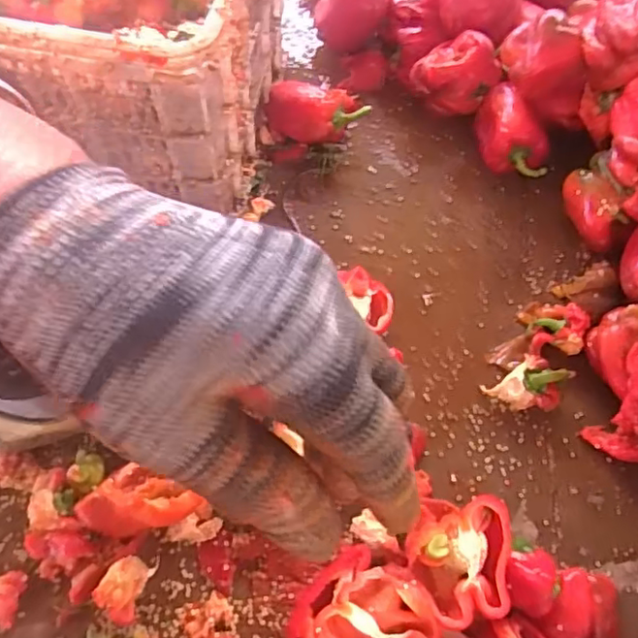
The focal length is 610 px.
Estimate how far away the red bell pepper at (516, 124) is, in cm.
81.0
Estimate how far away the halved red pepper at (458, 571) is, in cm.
55.9
